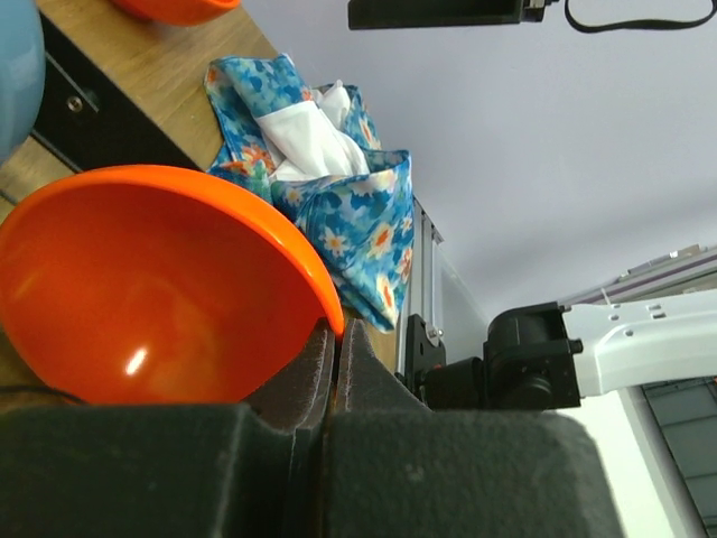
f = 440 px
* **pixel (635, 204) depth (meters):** 0.595
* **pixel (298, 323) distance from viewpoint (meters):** 0.154
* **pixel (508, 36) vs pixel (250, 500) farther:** pixel (508, 36)
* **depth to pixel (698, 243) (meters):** 0.624
